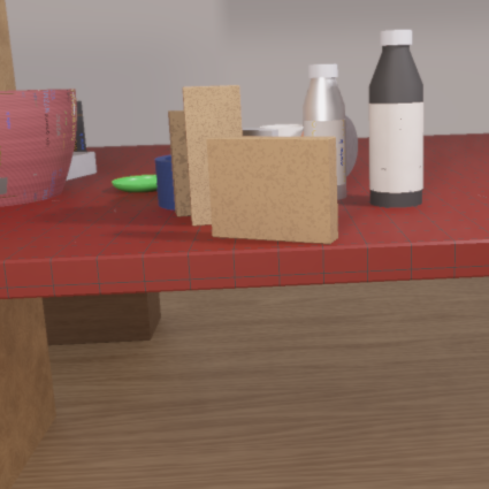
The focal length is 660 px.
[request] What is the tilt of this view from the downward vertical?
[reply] 76 deg
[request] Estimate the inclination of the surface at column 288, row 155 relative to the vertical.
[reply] 0 deg
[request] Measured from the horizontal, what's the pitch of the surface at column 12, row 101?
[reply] 89 deg
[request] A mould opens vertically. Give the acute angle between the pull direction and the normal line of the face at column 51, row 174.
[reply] 70 deg
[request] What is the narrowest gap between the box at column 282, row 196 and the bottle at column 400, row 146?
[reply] 13.4cm
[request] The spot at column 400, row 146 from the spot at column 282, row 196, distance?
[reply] 16.6cm
